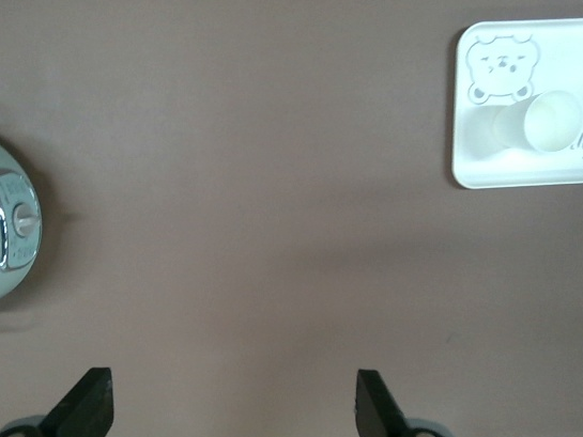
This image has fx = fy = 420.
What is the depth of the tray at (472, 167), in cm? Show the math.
Physical span ~ 22.5 cm
Edge pixels: (525, 20), (525, 186)
Apparent span = 186 - 20 = 166 px
Depth = focal length * physical span / apparent span = 420 * 22.5 / 166 = 56.9 cm
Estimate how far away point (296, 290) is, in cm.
61.4
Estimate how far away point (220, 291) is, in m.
0.609
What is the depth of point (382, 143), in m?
0.581
